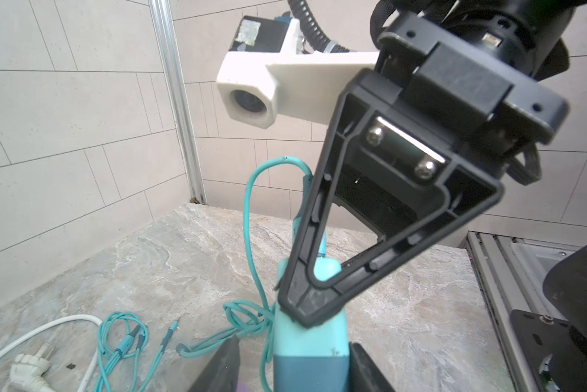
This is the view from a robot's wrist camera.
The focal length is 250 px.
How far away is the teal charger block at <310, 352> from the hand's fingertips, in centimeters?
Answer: About 1.1 centimeters straight-line.
